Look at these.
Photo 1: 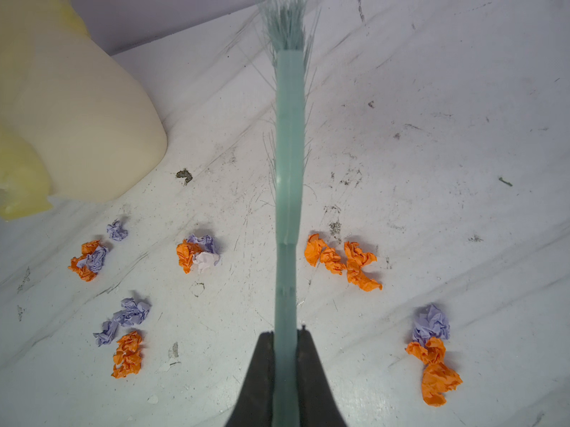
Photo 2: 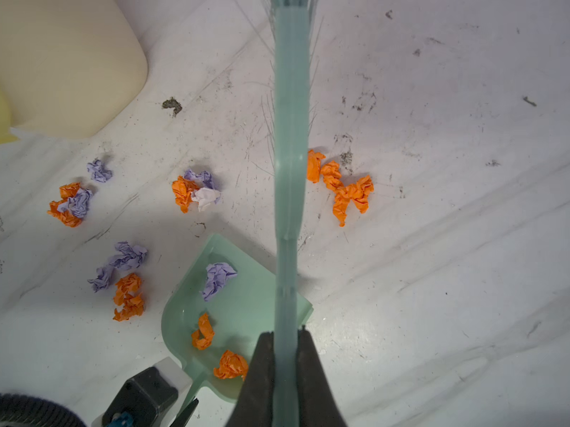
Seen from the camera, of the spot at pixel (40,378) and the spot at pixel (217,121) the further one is the spot at pixel (40,378).
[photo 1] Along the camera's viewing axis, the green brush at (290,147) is 3.3 inches out.
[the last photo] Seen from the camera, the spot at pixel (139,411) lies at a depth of 6.2 inches.
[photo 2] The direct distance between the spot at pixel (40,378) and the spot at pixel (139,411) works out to 15.4 inches.
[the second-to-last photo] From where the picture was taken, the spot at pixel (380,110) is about 12.8 inches away.
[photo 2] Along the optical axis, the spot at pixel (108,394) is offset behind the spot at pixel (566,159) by 4.1 inches.
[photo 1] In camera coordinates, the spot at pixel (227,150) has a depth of 14.9 inches.
